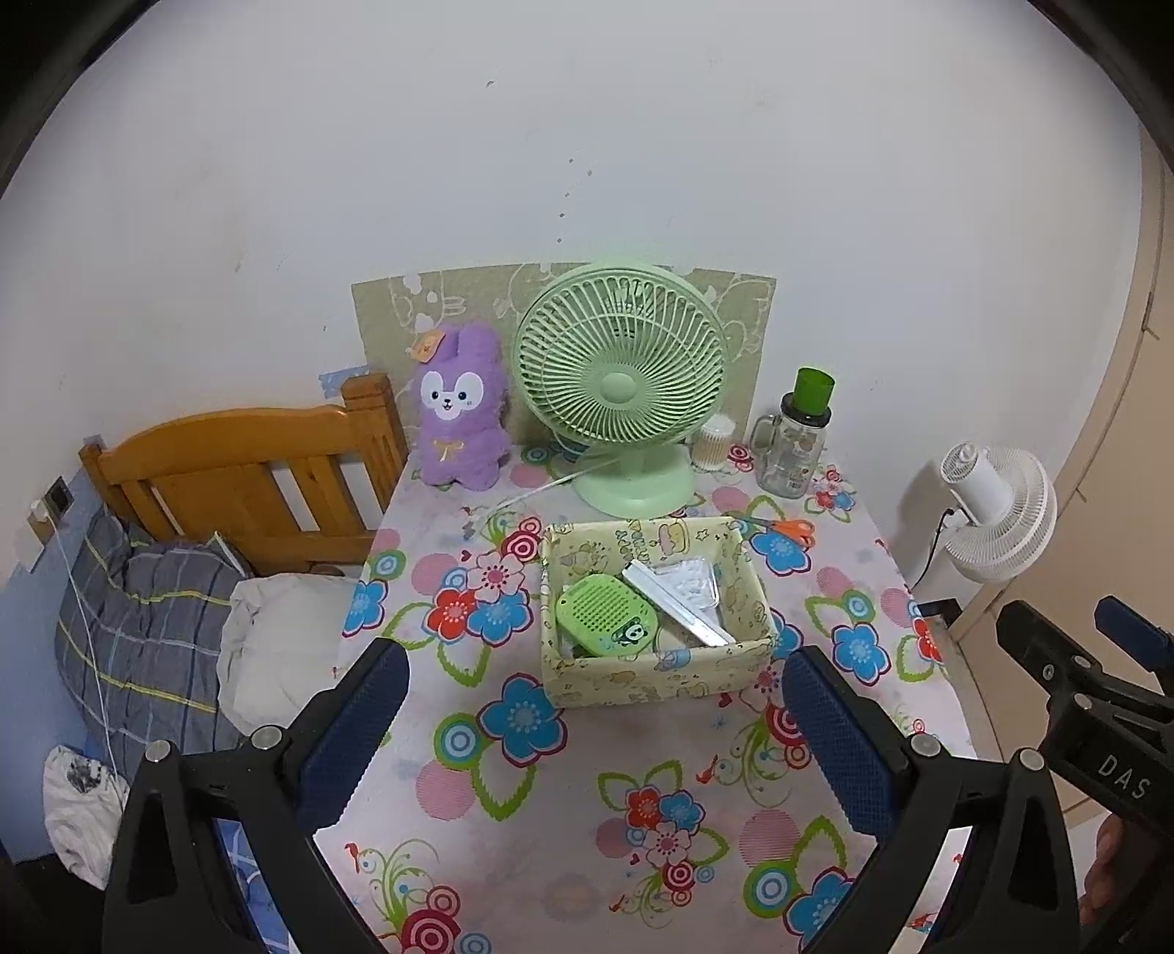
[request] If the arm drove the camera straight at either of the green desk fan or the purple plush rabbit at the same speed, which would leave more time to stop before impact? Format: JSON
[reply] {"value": "the purple plush rabbit"}
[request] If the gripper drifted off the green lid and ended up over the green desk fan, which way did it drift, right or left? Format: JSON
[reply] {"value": "left"}
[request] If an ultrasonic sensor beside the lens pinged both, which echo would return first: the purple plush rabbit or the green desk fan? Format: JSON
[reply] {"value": "the green desk fan"}
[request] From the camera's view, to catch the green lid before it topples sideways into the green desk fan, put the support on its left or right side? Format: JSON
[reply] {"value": "left"}
